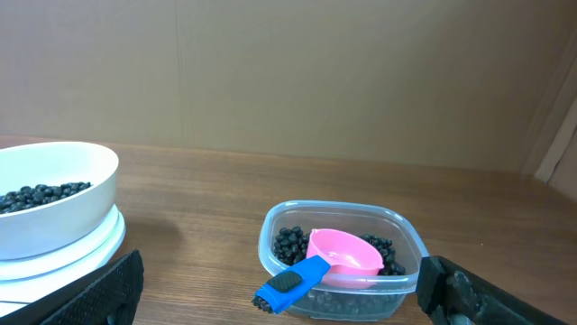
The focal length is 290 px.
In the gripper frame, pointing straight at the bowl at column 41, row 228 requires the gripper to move down.
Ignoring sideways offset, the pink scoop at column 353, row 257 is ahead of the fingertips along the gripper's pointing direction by 16.7 centimeters.
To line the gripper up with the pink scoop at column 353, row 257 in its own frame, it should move 7.1 centimeters right and 14.9 centimeters down.
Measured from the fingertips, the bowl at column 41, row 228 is 27.5 centimeters away.
